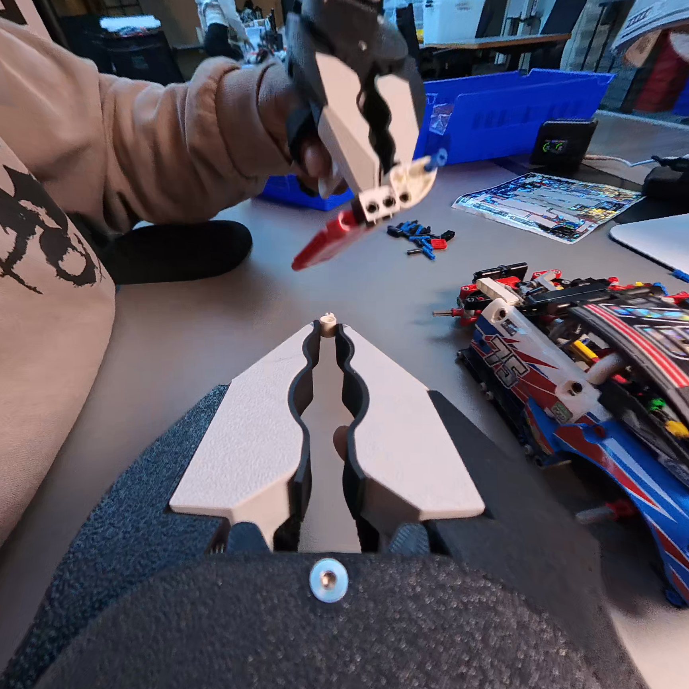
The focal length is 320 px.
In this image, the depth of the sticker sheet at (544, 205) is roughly 434 mm.
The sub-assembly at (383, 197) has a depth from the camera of 133 mm.
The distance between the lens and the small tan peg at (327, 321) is 142 mm.
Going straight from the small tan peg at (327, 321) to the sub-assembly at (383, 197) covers 55 mm.
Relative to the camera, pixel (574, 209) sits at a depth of 427 mm.
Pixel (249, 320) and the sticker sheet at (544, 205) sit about 405 mm from each other.
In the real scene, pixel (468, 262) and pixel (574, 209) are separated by 198 mm, point to point.
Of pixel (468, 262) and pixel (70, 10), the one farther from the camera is pixel (70, 10).
